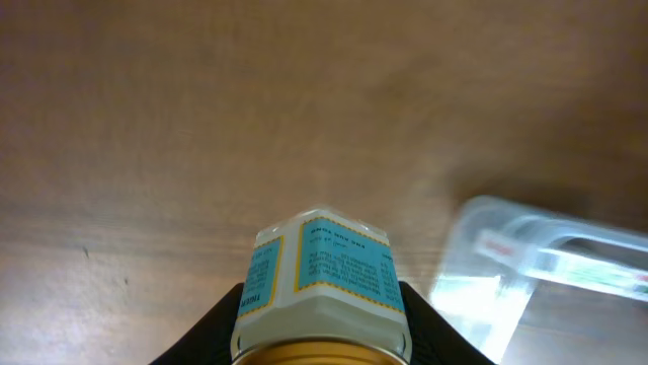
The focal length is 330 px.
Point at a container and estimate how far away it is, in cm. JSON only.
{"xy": [322, 310], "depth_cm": 6.5}
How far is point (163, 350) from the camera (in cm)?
28.7
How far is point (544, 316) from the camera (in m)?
0.312
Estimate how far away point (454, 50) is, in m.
0.249
